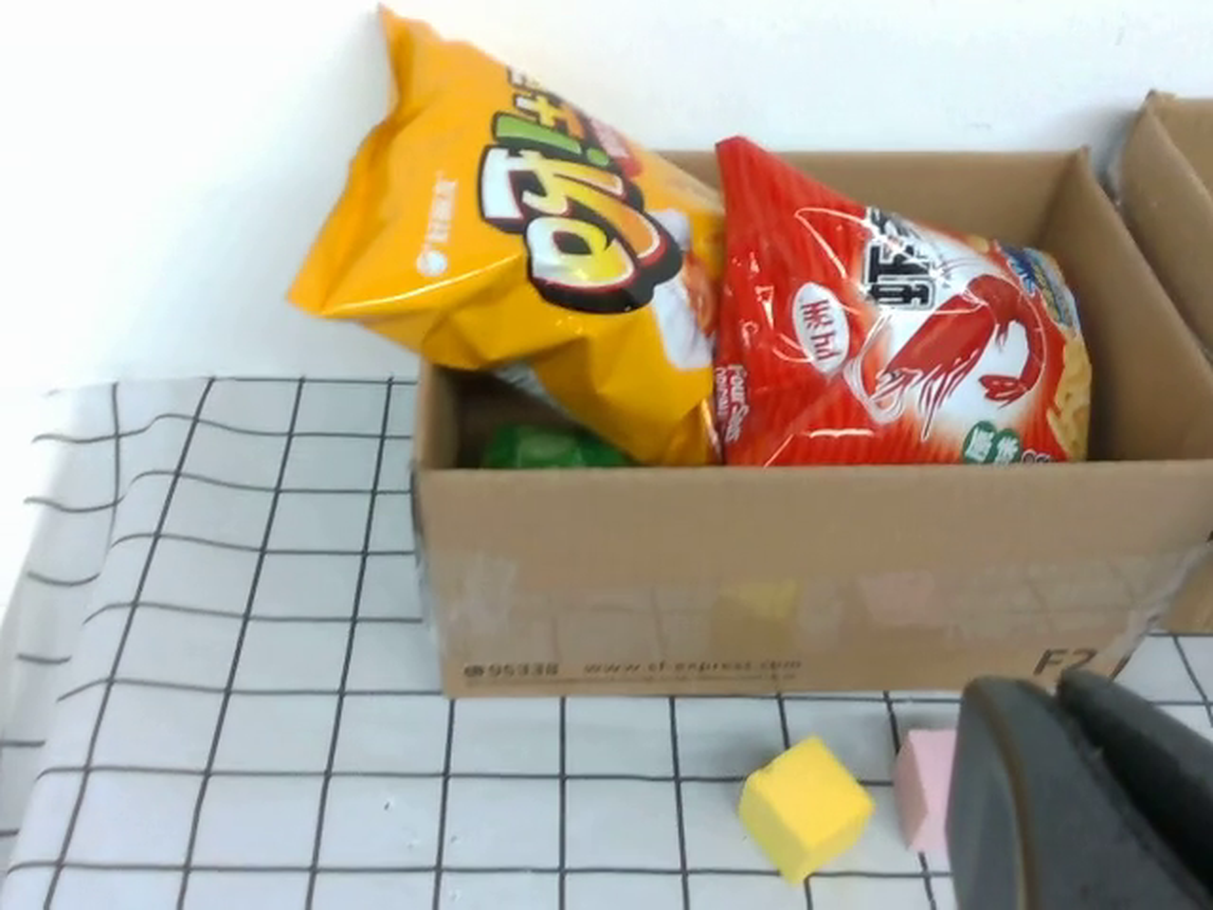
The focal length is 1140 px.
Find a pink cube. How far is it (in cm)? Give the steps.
Location: (923, 785)
Edge pixels: (917, 852), (928, 731)
Size in the image = sqrt((928 - 917)^2 + (852 - 731)^2) = 121 px
Actual size: about 4.8 cm
Distance = focal length * actual size / size in the image = 1140 * 4.8 / 121 = 45.2 cm
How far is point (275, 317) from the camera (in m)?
0.62
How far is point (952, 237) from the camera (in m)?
0.49
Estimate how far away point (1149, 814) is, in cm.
8.9
